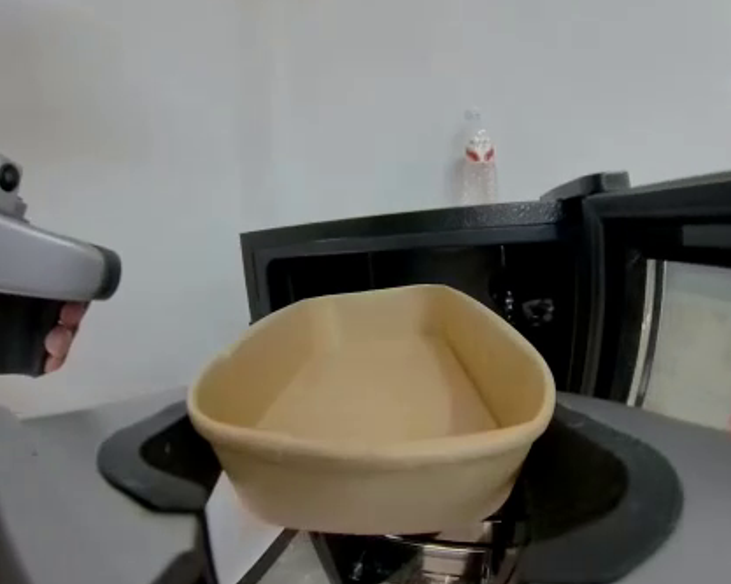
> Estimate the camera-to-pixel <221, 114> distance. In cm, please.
Approx. 58.6 cm.
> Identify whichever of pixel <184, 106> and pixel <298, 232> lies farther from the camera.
Pixel <184, 106>.
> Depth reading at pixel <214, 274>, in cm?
Approx. 61.8 cm.
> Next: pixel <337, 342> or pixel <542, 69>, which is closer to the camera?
Pixel <337, 342>.
